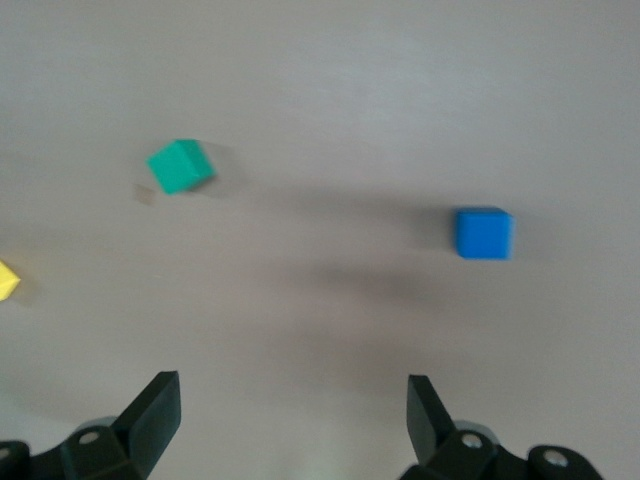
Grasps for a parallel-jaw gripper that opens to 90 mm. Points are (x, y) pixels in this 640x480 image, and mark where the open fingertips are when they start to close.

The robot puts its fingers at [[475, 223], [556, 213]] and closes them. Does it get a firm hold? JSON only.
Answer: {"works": false, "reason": "finger_hits_object"}

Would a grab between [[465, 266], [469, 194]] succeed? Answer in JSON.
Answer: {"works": true}

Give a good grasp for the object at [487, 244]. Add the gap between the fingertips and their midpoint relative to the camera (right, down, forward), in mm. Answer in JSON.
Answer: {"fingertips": [[445, 232], [513, 230]], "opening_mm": 74, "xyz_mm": [179, -12, 441]}

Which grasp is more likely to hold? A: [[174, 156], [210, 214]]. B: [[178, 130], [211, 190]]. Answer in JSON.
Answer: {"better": "B", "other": "finger_hits_object"}

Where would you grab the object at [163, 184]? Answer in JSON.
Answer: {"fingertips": [[171, 131], [197, 201]]}

